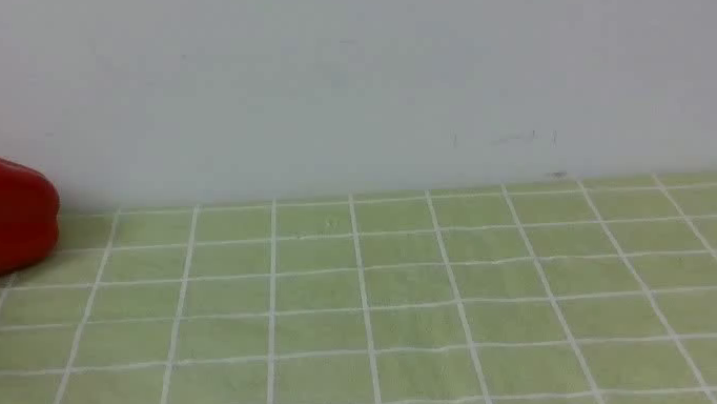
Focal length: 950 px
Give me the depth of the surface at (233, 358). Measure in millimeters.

451 mm.

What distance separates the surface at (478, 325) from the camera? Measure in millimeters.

471 mm.

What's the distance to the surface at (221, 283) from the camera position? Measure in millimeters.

514 mm.

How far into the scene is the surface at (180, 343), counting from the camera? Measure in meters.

0.464 m.

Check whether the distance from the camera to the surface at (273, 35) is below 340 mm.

Nope.

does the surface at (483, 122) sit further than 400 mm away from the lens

Yep.

